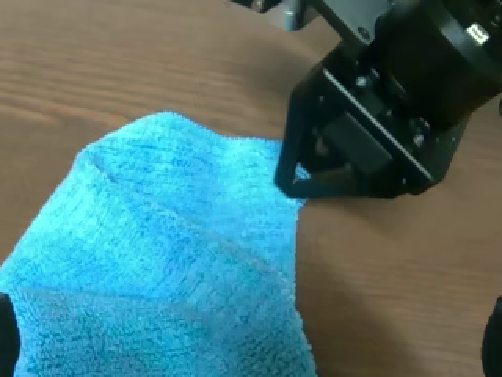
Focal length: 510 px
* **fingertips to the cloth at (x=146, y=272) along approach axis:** 110 mm
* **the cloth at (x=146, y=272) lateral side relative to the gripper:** left
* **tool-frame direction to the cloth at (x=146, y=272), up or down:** down
